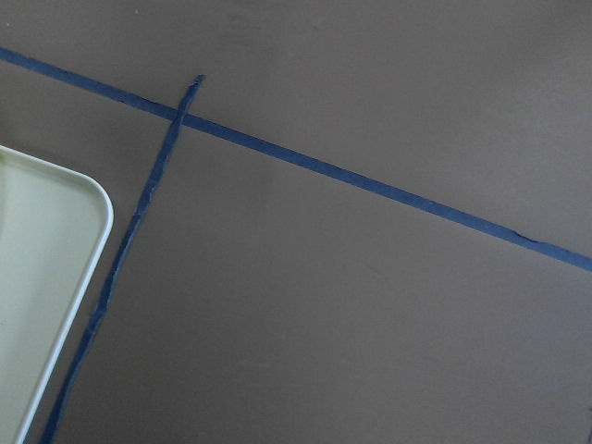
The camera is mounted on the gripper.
(1) Find the distance between pixel <318, 327> and the camera. Use inches.
Solution: 13.3
(2) How much distance separates the camera from pixel <313, 103>? Use inches.
Solution: 14.0
(3) Tell me the distance between the camera and pixel <366, 221>. Use inches.
Solution: 13.7
